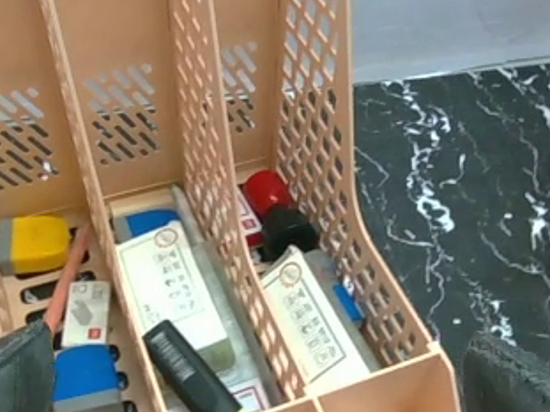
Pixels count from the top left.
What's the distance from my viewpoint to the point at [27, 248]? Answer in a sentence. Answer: The range from the camera to the point at [27, 248] is 52.2 cm.
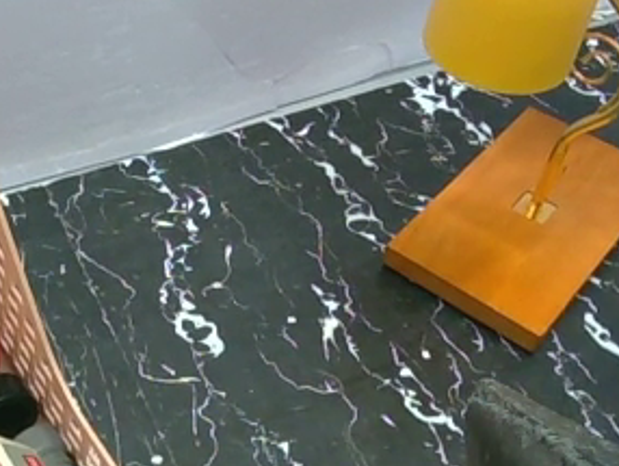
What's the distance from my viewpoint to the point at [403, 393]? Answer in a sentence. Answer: The range from the camera to the point at [403, 393] is 53.9 cm.
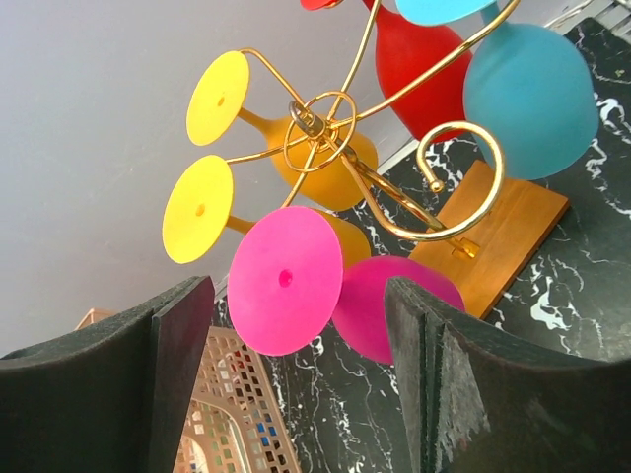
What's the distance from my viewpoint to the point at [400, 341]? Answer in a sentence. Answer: The range from the camera to the point at [400, 341] is 13.7 cm.
